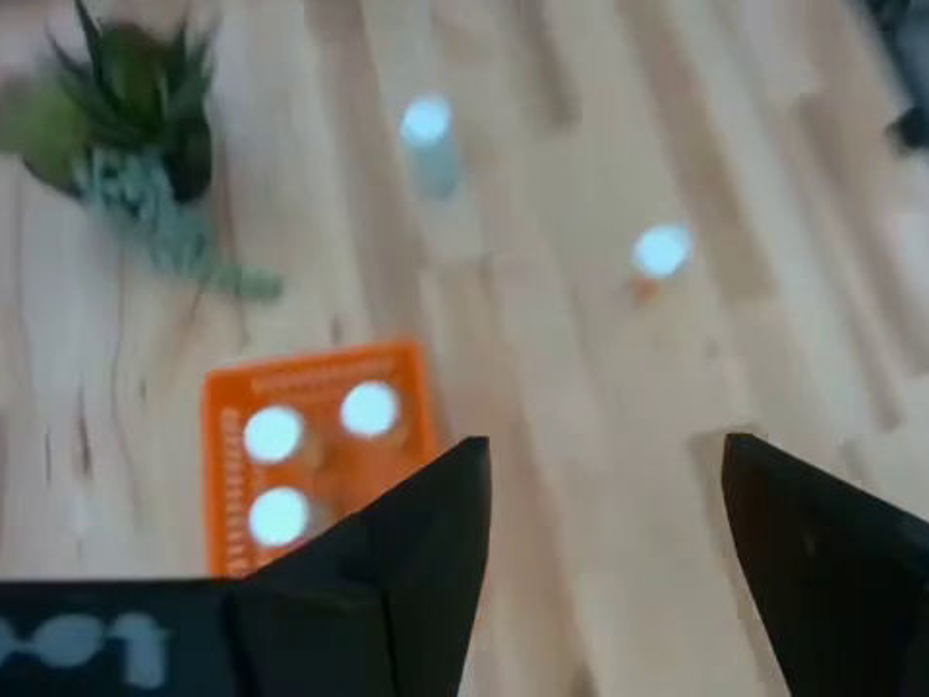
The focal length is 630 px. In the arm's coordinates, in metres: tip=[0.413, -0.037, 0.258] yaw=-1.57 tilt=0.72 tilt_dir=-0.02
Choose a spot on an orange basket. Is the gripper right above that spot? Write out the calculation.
Orange basket: at (304, 384)
Where the gripper would land: (566, 555)
Error right in the picture ~ -0.136 m
Error up in the picture ~ 0.079 m
Picture right, in the arm's axes = (cos(yaw), sin(yaw)) = (cos(-1.57), sin(-1.57)) = (0.001, -1.000)
Picture up, in the arm's axes = (-sin(yaw), cos(yaw)) = (1.000, 0.001)
Move = error right * picture right + error up * picture up = -0.136 * (0.001, -1.000) + 0.079 * (1.000, 0.001) = (0.079, 0.136) m
Target = tip + move = (0.413, -0.037) + (0.079, 0.136) = (0.492, 0.099) m
Distance to move = sqrt(0.079**2 + 0.136**2) = 0.157 m
Lined up (within 0.02 m)? 0.157 >= 0.02, so no
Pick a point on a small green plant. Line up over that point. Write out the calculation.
Small green plant: at (101, 117)
Where the gripper would land: (566, 555)
Error right in the picture ~ -0.248 m
Error up in the picture ~ 0.213 m
Picture right, in the arm's axes = (cos(yaw), sin(yaw)) = (cos(-1.57), sin(-1.57)) = (0.001, -1.000)
Picture up, in the arm's axes = (-sin(yaw), cos(yaw)) = (1.000, 0.001)
Move = error right * picture right + error up * picture up = -0.248 * (0.001, -1.000) + 0.213 * (1.000, 0.001) = (0.213, 0.248) m
Target = tip + move = (0.413, -0.037) + (0.213, 0.248) = (0.626, 0.211) m
Distance to move = sqrt(0.213**2 + 0.248**2) = 0.327 m
Lined up before moving (within 0.02 m)? 0.327 >= 0.02, so no
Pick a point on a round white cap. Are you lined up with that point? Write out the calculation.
Round white cap: at (273, 426)
Where the gripper would land: (566, 555)
Error right in the picture ~ -0.144 m
Error up in the picture ~ 0.055 m
Picture right, in the arm's axes = (cos(yaw), sin(yaw)) = (cos(-1.57), sin(-1.57)) = (0.001, -1.000)
Picture up, in the arm's axes = (-sin(yaw), cos(yaw)) = (1.000, 0.001)
Move = error right * picture right + error up * picture up = -0.144 * (0.001, -1.000) + 0.055 * (1.000, 0.001) = (0.055, 0.144) m
Target = tip + move = (0.413, -0.037) + (0.055, 0.144) = (0.468, 0.107) m
Distance to move = sqrt(0.055**2 + 0.144**2) = 0.154 m
Lined up (within 0.02 m)? 0.154 >= 0.02, so no
